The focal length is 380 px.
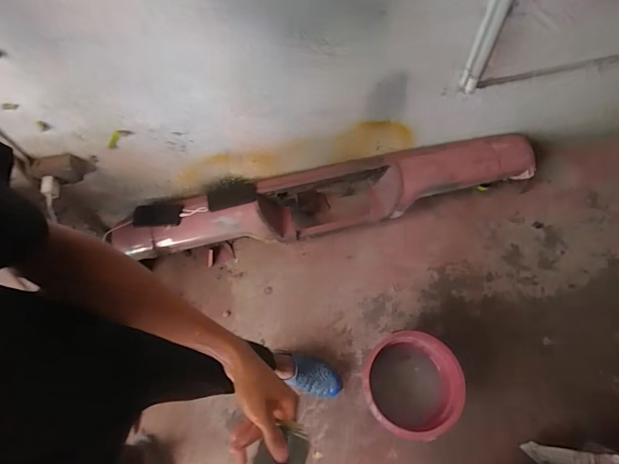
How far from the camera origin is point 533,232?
1.546 metres

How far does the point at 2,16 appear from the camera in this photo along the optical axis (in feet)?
2.460

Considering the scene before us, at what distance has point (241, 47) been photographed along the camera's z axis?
2.994ft

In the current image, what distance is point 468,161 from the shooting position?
4.775 ft

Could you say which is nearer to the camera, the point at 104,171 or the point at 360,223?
the point at 104,171

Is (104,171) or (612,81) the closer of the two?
(104,171)

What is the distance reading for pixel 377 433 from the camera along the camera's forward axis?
122.2 cm

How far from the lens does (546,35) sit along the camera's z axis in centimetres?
108.8

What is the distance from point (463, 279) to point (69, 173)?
4.439 ft

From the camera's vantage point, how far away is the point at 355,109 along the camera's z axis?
3.941 feet

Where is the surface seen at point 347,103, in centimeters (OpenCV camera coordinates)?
(11.3, -38.7, 115.5)

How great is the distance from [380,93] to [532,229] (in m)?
0.838

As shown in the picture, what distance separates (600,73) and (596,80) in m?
0.031

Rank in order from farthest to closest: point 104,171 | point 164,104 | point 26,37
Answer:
1. point 104,171
2. point 164,104
3. point 26,37

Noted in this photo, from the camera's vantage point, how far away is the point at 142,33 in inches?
31.19

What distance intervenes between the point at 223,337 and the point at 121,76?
71.0 centimetres

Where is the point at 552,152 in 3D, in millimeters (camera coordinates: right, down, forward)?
(1000, -328, 1586)

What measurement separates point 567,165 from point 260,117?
4.265 feet

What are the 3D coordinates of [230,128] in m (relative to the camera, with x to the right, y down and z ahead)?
(-0.237, -0.309, 1.152)

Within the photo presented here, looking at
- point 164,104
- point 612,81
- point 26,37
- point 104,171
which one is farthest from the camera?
point 612,81

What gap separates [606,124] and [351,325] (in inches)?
50.27

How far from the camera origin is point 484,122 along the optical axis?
55.24 inches
